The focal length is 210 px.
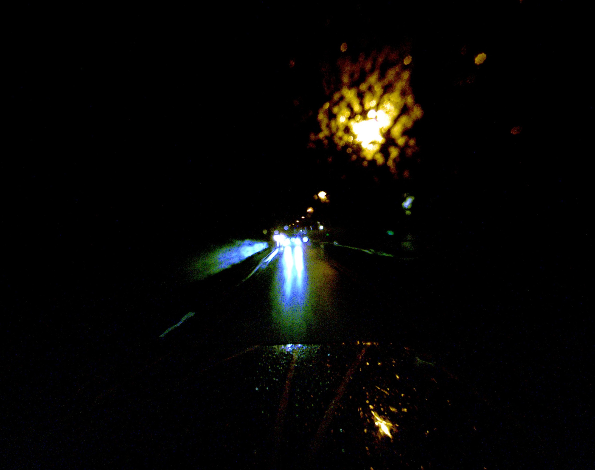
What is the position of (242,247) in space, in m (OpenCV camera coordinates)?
(-3.33, 0.62, 12.45)

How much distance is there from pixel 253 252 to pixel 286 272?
6.24 m

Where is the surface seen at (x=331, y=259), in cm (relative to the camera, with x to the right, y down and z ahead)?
(203, 140, 1314)

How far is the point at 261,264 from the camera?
440 inches

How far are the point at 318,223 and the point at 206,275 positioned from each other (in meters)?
42.7

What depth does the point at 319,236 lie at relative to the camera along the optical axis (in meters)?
49.9

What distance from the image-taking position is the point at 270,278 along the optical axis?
318 inches

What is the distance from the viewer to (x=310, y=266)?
11.0 m

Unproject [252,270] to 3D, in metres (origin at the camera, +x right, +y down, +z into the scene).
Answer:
(-2.05, 1.50, 9.38)

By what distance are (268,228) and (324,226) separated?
66.2 feet

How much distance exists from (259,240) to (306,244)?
14.6 m

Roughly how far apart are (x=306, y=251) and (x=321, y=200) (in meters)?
5.66

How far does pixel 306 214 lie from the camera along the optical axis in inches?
1463

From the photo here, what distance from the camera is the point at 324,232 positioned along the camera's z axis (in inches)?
1759

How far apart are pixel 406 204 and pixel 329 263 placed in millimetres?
6107

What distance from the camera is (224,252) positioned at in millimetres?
9257

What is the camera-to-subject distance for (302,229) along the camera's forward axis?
77.1m

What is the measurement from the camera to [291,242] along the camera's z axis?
29056 mm
